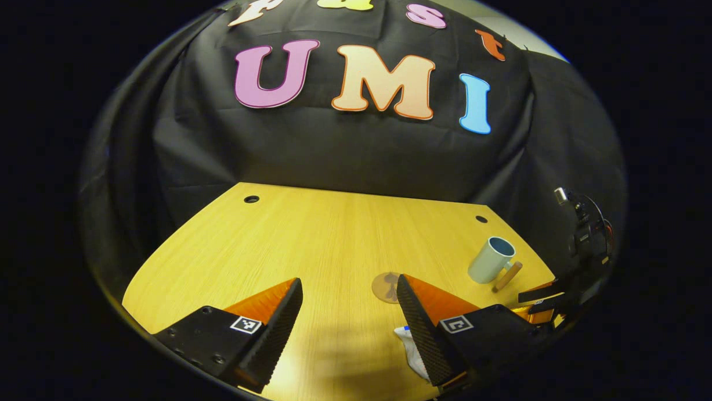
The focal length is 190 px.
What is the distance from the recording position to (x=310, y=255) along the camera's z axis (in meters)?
0.37

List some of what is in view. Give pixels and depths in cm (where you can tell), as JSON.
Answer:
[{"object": "toothpaste tube", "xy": [413, 351]}, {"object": "cup", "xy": [491, 259], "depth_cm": 28.8}, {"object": "coaster", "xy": [386, 287], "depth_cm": 30.8}]

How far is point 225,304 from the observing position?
0.669 feet

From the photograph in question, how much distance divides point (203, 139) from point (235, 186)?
10.08 inches

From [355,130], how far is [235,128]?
0.43 meters

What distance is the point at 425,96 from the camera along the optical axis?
51.2 cm

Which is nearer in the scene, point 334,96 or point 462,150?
point 334,96

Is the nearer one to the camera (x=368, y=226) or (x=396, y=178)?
(x=368, y=226)

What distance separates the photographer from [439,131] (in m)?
0.57

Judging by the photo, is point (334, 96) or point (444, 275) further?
point (334, 96)

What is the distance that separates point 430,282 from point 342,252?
7.97 inches

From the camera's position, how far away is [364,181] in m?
0.66

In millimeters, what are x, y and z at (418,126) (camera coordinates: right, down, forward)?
(213, -285, 566)

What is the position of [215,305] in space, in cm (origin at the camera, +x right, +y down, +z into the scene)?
(-23.2, 19.9, 19.2)

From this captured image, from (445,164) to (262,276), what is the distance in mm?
692

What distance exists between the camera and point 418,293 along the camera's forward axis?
0.11 m

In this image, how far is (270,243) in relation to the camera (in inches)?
14.83

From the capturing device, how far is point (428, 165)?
2.078ft
